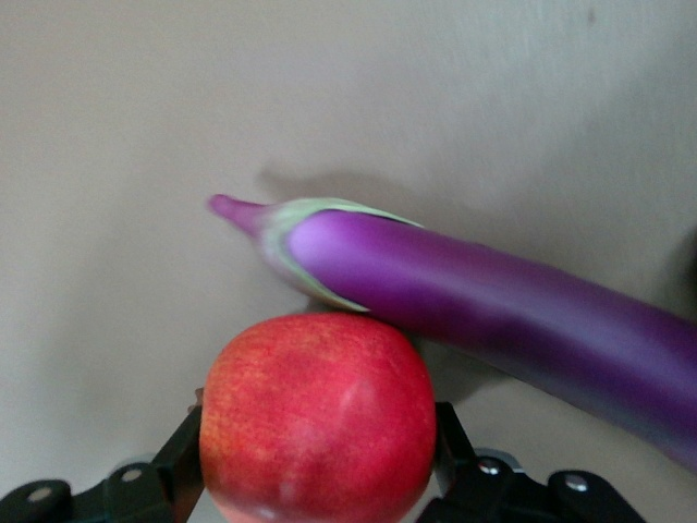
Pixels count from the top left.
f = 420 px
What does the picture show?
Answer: A round red fruit sits between black gripper fingers, next to a long purple eggplant on a pale surface.
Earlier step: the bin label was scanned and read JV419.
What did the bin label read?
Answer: JV419
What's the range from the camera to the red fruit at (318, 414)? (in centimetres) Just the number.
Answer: 10.9
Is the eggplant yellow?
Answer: No, it's purple.
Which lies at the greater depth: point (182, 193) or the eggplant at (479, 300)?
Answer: point (182, 193)
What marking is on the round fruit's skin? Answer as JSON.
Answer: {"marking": "fine yellowish speckles"}
